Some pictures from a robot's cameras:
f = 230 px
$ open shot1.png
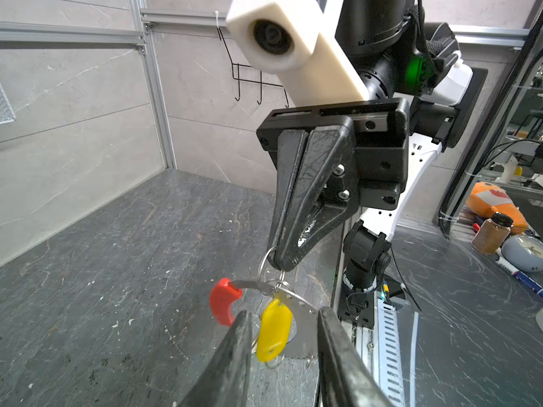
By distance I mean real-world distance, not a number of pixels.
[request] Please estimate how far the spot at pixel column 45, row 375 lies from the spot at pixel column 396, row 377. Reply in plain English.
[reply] About 55.8cm, straight-line.
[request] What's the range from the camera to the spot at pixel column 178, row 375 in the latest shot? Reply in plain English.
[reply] Maybe 38.6cm.
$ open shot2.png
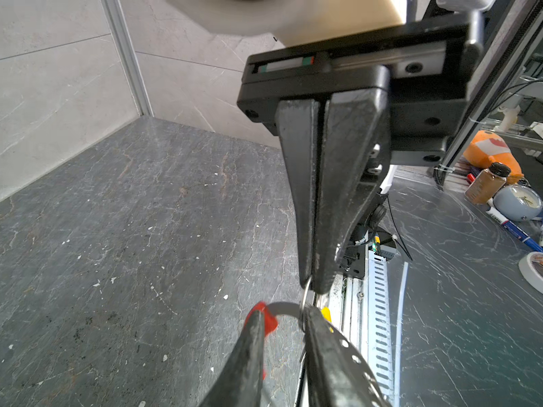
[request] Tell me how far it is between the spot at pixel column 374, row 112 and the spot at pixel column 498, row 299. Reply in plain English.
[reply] I'd say 56.3cm.
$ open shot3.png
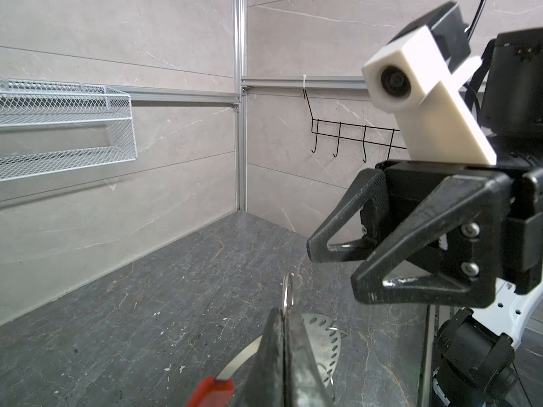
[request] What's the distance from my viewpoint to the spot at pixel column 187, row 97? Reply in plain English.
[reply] Looks like 68.8cm.
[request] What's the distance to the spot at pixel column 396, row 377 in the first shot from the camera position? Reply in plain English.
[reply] About 38.1cm from the camera.
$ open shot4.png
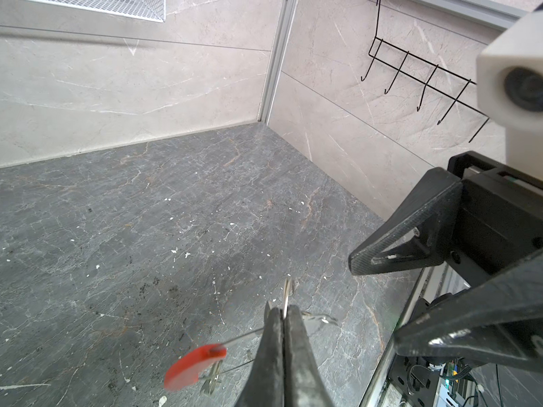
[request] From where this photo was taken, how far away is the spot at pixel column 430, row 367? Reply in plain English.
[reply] Its depth is about 7.2cm.
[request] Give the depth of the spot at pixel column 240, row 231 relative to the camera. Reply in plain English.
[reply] About 50.8cm from the camera.
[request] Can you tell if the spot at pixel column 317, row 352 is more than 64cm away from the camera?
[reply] no
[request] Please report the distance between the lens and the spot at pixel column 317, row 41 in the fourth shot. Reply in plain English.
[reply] Maybe 68.5cm.
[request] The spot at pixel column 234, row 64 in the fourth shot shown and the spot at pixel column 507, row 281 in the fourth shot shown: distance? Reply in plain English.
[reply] approx 78.7cm
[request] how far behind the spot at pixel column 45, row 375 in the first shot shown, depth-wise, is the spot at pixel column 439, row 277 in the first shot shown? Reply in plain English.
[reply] The gap is 15.1cm.
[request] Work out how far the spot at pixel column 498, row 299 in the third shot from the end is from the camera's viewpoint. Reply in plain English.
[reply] 41.9cm.
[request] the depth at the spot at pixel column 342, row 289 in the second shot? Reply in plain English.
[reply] The camera is 43.0cm from the spot at pixel column 342, row 289 in the second shot.
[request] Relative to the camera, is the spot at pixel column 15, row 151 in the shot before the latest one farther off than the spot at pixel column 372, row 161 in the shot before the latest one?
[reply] no
